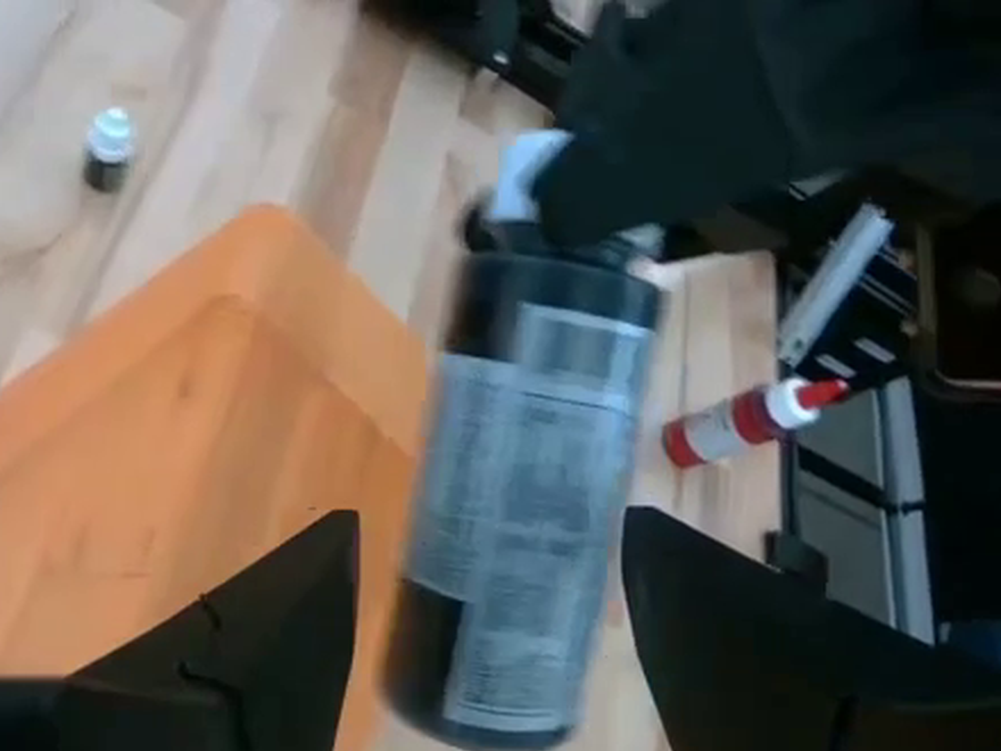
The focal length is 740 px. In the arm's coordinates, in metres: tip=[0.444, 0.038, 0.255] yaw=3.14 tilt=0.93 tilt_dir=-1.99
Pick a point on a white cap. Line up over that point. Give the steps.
White cap: at (110, 137)
Where the gripper would land: (498, 545)
Offset right in the image ≈ -0.074 m
Offset up in the image ≈ 0.239 m
Image right, in the arm's axes = (cos(yaw), sin(yaw)) = (cos(3.14), sin(3.14)) = (-1.000, 0.002)
Image up, in the arm's axes = (-sin(yaw), cos(yaw)) = (-0.002, -1.000)
Move = offset right × image right + offset up × image up = -0.074 × (-1.000, 0.002) + 0.239 × (-0.002, -1.000) = (0.074, -0.239) m
Goal = tip + move = (0.444, 0.038) + (0.074, -0.239) = (0.518, -0.201) m
Distance to move = √(0.074² + (-0.239)²) = 0.250 m
Lined up already (within 0.02 m)? 0.250 ≥ 0.02, so no
